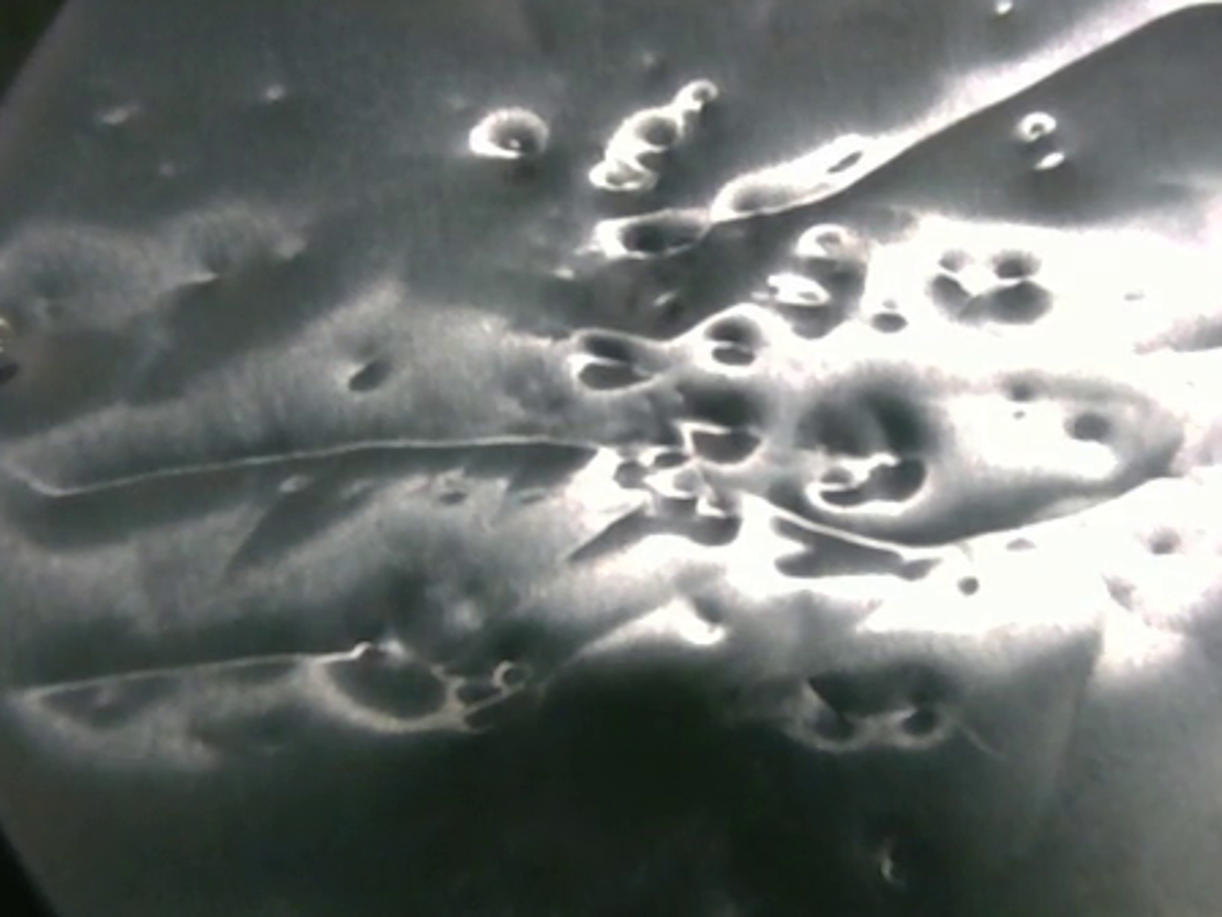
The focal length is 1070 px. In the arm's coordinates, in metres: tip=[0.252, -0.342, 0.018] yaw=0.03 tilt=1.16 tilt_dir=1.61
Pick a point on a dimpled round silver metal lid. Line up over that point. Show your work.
Dimpled round silver metal lid: pixel (740, 429)
Going straight down, the gripper lands at: (746, 583)
Gap right in the picture: about 0.004 m
Gap up in the picture: about -0.007 m (as if seen from straight overhead; perspective puts the point's pixel above the landing spot)
Picture right, in the arm's axes = (cos(yaw), sin(yaw)) = (cos(0.03), sin(0.03)) = (1.000, 0.030)
Picture up, in the arm's axes = (-sin(yaw), cos(yaw)) = (-0.030, 1.000)
Move = gap right * picture right + gap up * picture up = 0.004 * (1.000, 0.030) + (-0.007) * (-0.030, 1.000) = (0.004, -0.007) m
New position = tip + move = (0.252, -0.342) + (0.004, -0.007) = (0.256, -0.349) m
Length of the move = sqrt(0.004^2 + (-0.007)^2) = 0.008 m
Lined up to begin with (within 0.02 m)? 0.008 < 0.02, so yes
